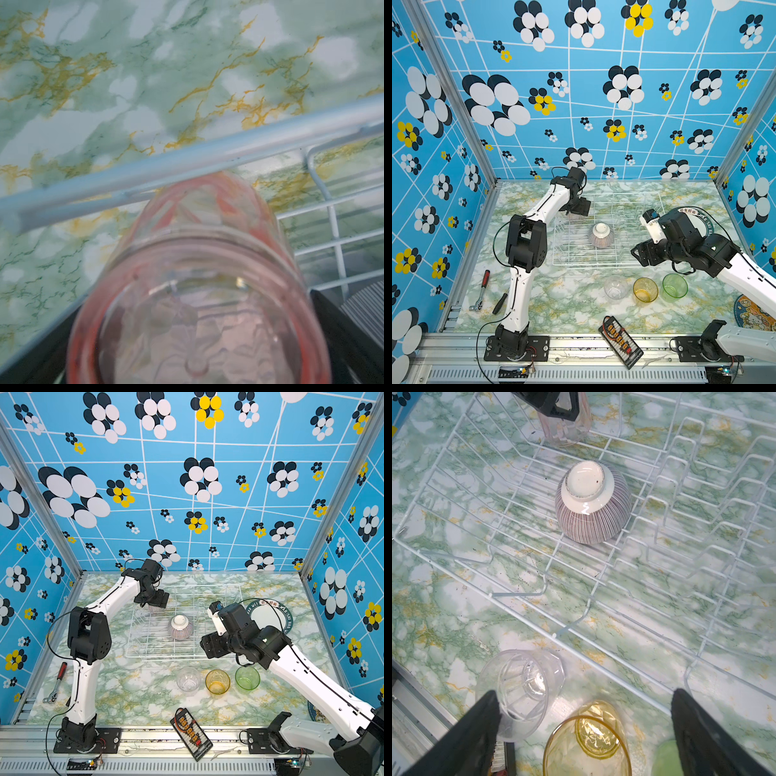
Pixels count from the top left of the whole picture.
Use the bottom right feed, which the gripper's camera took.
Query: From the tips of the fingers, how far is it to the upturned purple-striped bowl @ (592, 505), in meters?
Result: Roughly 0.22m
